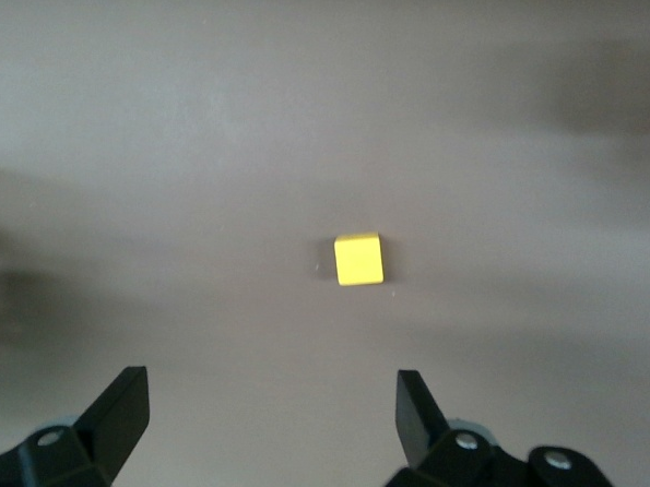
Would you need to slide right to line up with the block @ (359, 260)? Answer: yes
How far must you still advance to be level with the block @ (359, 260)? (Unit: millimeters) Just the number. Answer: 306
